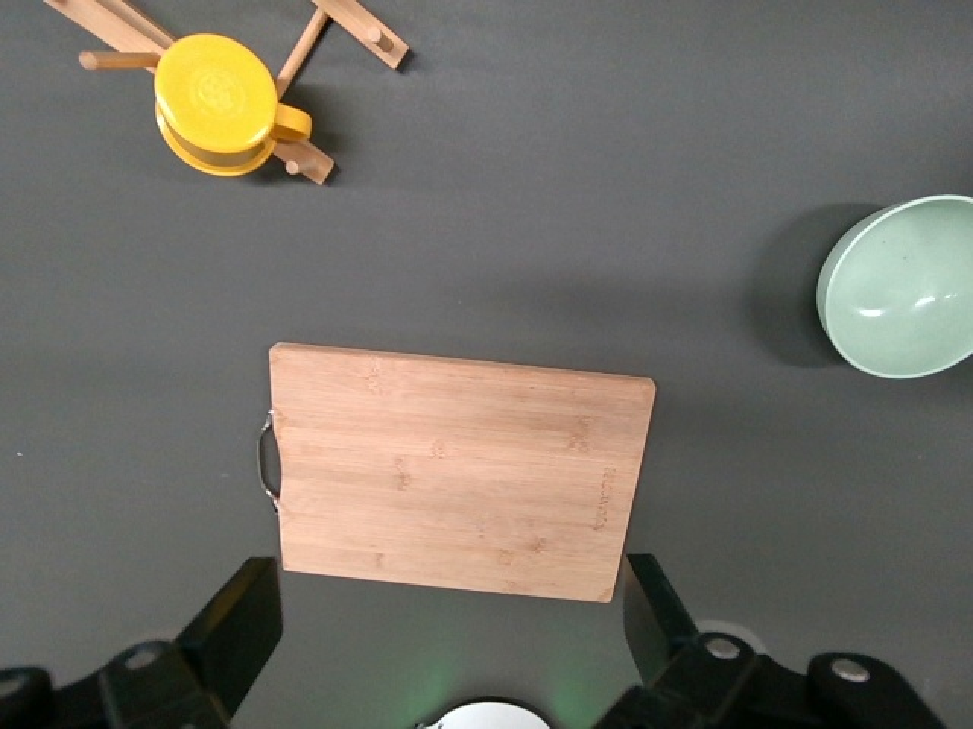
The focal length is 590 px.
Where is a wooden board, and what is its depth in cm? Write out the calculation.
Location: (437, 471)
Edge pixels: (279, 456), (635, 491)
Size in pixels = sqrt((635 - 279)**2 + (491 - 456)**2) = 358 px
Physical size ~ 32.6 cm
Depth = focal length * physical size / size in pixels = 590 * 32.6 / 358 = 53.7 cm
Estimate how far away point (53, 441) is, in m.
0.557
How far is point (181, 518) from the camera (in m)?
0.584
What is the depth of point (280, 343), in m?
0.507
